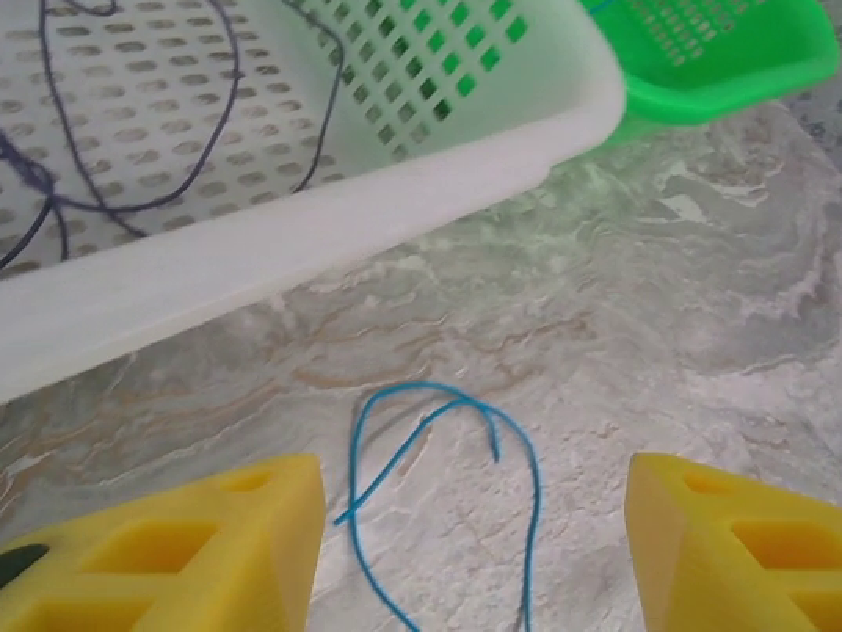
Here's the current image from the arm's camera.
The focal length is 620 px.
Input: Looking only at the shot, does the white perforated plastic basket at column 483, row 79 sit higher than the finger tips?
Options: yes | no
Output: yes
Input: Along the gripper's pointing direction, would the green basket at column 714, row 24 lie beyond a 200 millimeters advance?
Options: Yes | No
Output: Yes
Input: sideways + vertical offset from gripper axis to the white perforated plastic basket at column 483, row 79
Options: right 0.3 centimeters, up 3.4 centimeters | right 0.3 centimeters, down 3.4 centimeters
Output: right 0.3 centimeters, up 3.4 centimeters
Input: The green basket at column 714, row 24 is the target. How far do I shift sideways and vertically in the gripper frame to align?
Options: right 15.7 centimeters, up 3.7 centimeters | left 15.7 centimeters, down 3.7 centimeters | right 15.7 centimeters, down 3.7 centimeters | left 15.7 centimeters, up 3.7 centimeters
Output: right 15.7 centimeters, up 3.7 centimeters
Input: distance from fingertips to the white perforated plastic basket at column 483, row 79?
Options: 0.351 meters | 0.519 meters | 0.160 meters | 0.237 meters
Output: 0.160 meters
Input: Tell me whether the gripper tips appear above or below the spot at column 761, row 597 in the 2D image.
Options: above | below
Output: above
